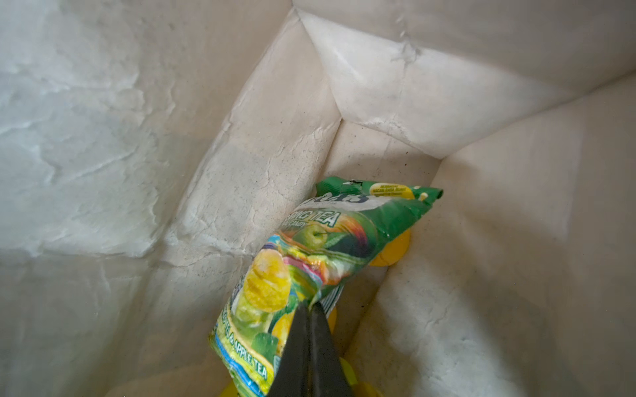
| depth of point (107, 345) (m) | 0.131 |
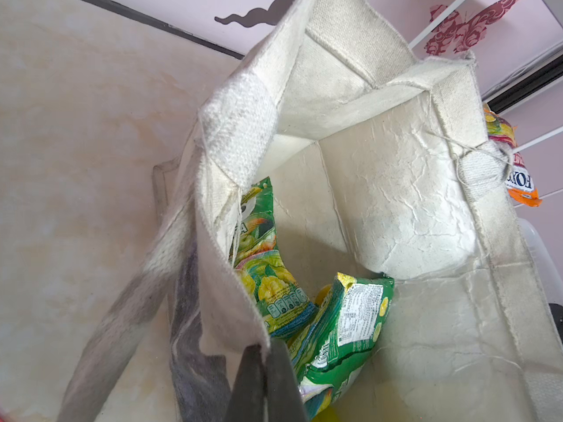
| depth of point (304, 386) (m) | 0.221 |
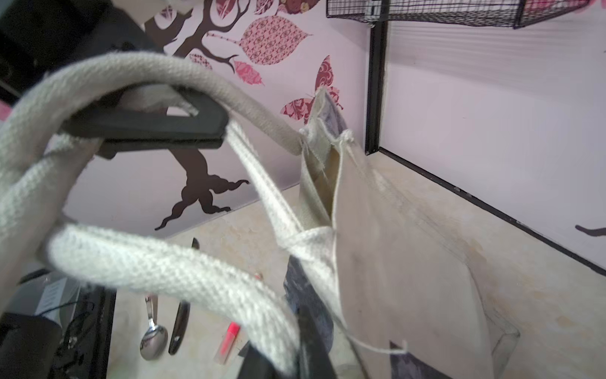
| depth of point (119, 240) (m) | 0.078 |
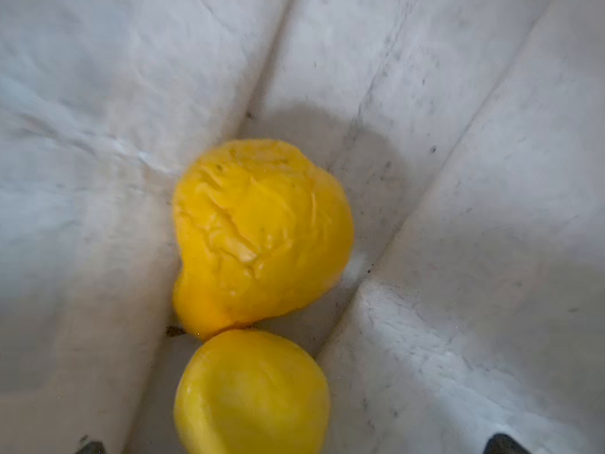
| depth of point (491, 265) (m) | 0.152 |
